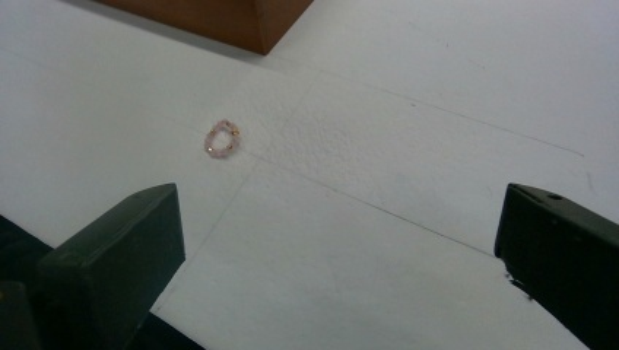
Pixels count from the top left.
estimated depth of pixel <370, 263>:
7 in
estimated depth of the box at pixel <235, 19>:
10 in
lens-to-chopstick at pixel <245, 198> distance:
not in view
